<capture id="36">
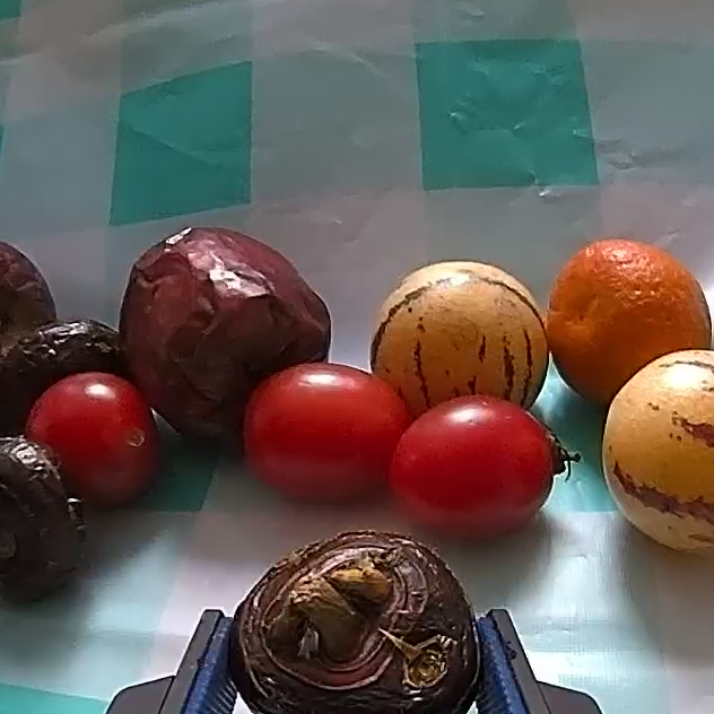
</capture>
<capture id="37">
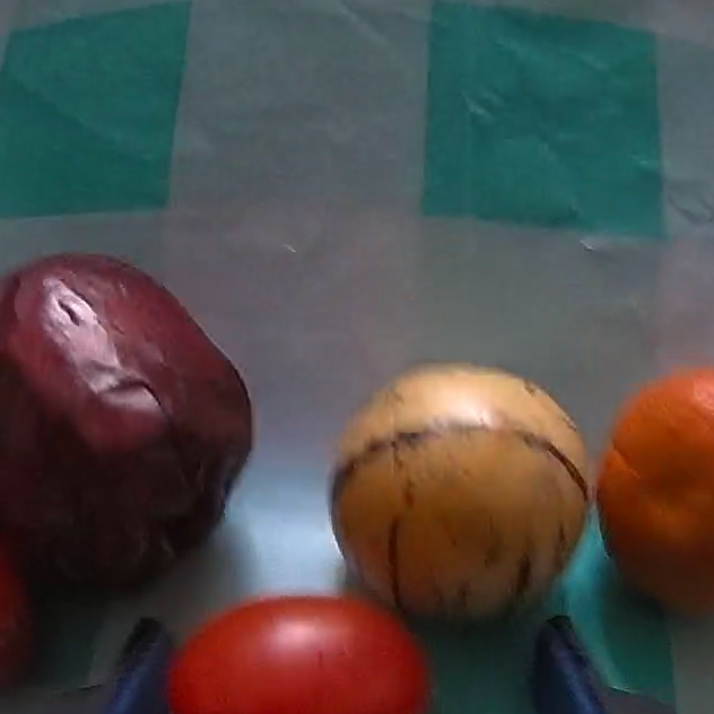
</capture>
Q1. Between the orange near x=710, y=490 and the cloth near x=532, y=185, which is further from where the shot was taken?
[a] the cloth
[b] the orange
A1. a

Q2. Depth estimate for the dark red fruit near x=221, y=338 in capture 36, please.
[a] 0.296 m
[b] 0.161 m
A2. b

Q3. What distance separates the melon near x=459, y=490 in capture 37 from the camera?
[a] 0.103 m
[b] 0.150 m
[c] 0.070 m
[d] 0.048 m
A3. a

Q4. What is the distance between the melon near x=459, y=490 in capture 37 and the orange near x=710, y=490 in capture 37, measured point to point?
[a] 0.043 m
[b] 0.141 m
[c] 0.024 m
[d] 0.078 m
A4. a

